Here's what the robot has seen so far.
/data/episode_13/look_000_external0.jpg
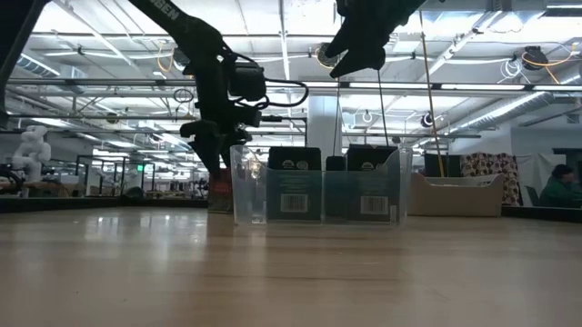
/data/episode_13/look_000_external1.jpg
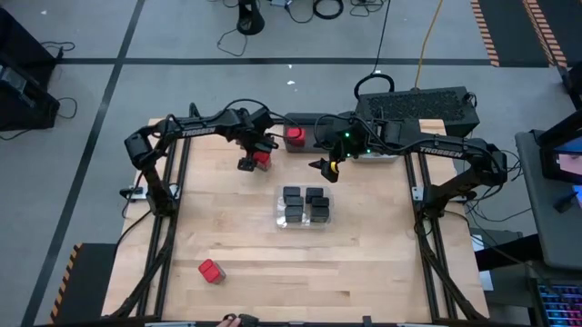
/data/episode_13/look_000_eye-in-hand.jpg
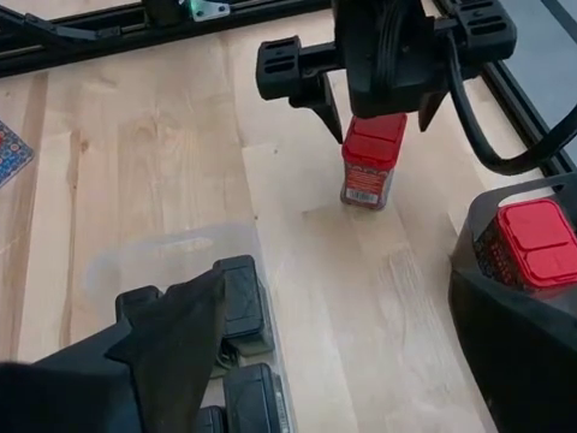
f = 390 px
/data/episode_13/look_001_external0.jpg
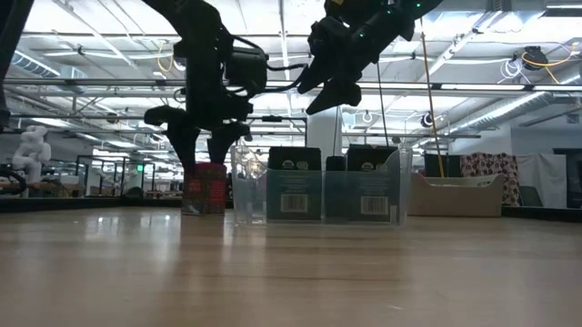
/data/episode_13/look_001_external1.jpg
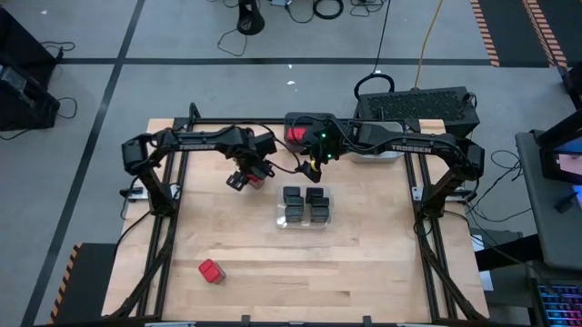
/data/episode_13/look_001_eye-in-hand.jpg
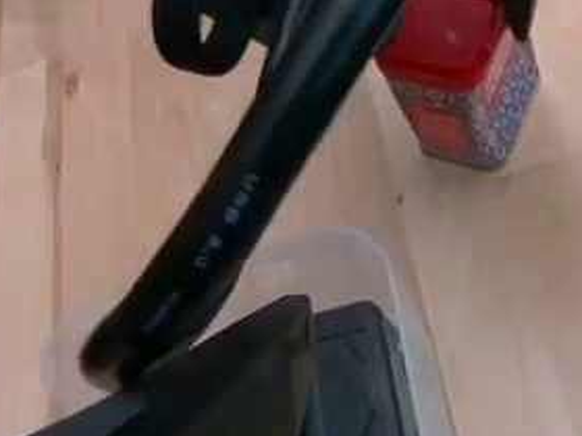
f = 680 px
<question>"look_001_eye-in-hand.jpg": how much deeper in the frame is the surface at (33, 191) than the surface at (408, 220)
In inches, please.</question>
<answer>It's 4.2 inches farther away.</answer>
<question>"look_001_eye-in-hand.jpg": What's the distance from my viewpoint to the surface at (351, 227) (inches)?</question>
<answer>Roughly 13.1 inches.</answer>
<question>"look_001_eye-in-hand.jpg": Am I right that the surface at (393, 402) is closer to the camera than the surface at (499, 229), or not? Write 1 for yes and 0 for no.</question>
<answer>1</answer>
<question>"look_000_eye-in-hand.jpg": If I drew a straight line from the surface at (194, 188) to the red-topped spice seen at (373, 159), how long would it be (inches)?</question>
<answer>About 7.9 inches apart.</answer>
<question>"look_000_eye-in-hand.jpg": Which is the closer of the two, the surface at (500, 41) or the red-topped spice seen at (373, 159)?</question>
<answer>The surface at (500, 41) is nearer the lens.</answer>
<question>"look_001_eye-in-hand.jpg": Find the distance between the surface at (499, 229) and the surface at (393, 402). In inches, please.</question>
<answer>The distance is about 4.9 inches.</answer>
